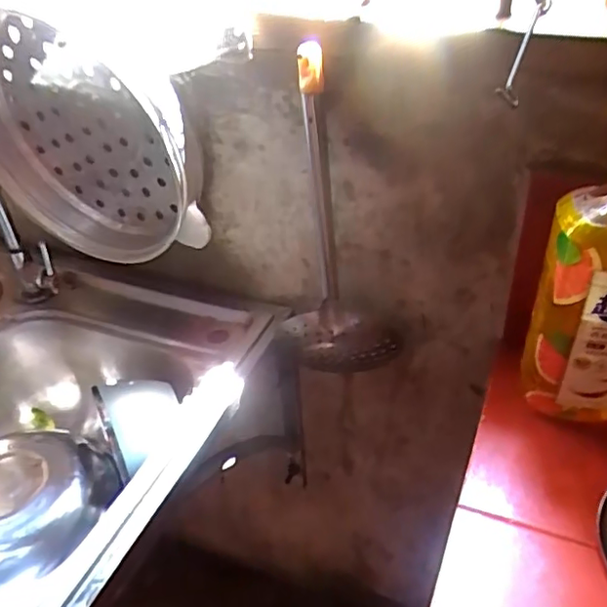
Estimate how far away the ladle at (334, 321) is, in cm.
62.1
